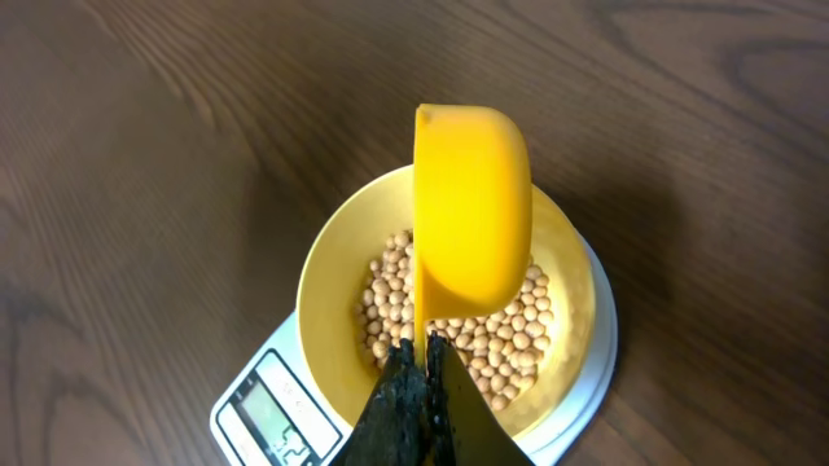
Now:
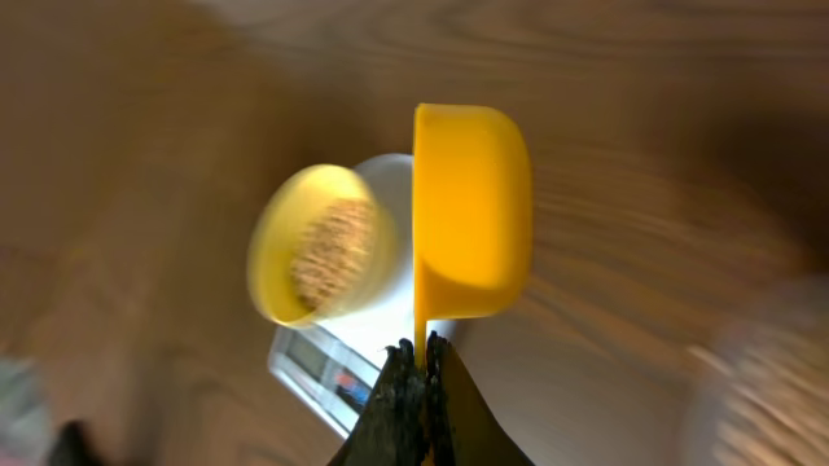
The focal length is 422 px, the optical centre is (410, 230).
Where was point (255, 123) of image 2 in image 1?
[256, 23]
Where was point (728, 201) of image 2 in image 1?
out of view
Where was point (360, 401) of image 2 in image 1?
out of view
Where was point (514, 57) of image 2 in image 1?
[694, 109]
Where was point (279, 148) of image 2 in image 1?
[286, 74]
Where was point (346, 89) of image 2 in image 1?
[415, 38]
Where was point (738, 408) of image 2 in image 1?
out of view
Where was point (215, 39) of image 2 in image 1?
out of view
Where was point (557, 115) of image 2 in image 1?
[749, 222]
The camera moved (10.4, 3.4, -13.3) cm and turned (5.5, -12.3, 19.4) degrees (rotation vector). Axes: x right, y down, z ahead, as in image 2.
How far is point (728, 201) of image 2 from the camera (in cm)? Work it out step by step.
In image 1: out of view, so can't triangulate
Estimated depth: about 23.5 cm
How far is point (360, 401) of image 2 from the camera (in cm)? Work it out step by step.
In image 1: out of view, so can't triangulate
Estimated depth: about 31.3 cm
